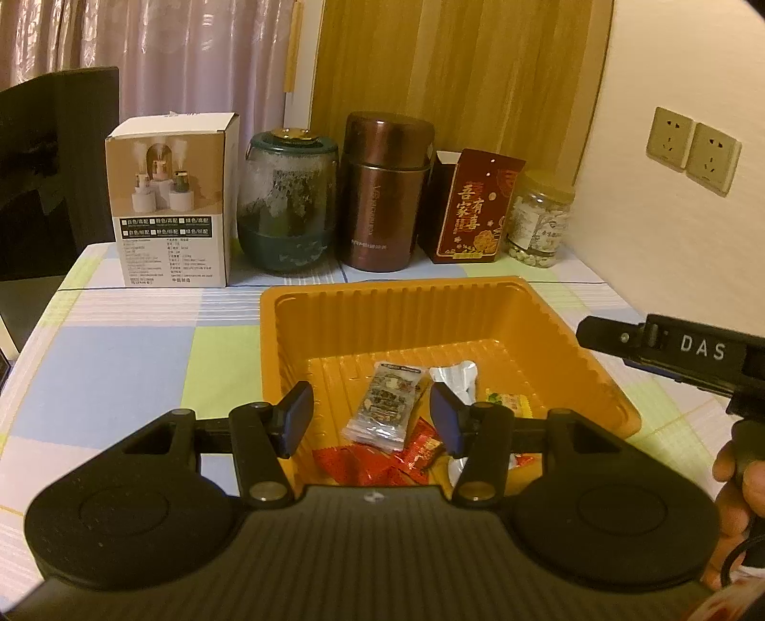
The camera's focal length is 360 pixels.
1. If I poke the right side of the nut jar, as seen in the image, does it move closer to the brown canister?
yes
2. Someone named the side of the grey printed packet at 387,406 that the nut jar is on and got it wrong. Which side did they name, left or right?
left
